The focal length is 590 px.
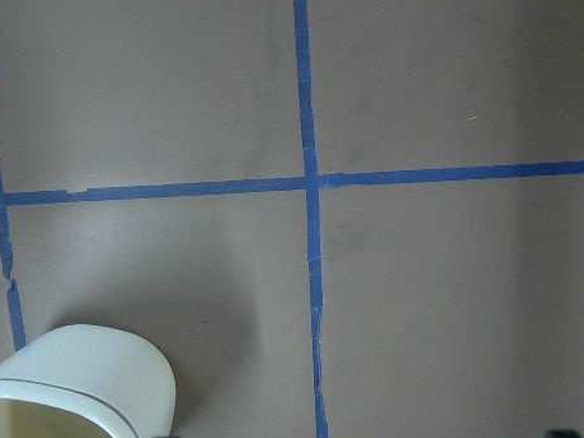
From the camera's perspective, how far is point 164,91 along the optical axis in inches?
17.59

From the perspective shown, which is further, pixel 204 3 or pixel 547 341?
pixel 547 341

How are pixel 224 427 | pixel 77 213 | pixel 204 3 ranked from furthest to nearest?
pixel 224 427 > pixel 77 213 > pixel 204 3

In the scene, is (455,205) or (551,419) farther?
(551,419)

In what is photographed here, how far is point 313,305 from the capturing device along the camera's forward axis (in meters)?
0.475

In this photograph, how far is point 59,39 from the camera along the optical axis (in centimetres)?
44.2

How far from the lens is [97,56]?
444mm

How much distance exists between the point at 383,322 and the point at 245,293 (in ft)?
0.373

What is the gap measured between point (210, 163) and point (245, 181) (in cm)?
2.9

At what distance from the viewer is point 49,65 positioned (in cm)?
44.6

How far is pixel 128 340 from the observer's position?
0.462 metres

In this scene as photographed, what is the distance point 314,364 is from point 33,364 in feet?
0.687

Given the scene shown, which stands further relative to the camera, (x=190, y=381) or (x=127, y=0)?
(x=190, y=381)

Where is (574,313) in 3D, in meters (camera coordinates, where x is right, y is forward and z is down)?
(0.228, 0.467, 0.076)

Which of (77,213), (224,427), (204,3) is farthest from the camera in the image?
(224,427)

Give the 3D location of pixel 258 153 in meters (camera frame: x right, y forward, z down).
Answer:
(-0.026, 0.453, -0.050)

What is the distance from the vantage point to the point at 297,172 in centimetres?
45.4

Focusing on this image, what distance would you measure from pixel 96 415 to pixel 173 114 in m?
0.219

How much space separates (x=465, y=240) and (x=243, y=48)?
0.224m

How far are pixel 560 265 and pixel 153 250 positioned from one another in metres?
0.322

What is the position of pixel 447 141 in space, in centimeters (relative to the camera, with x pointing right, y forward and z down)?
(11.8, 44.5, -5.9)

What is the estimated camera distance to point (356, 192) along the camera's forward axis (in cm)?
45.6

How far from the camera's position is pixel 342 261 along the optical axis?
467 mm
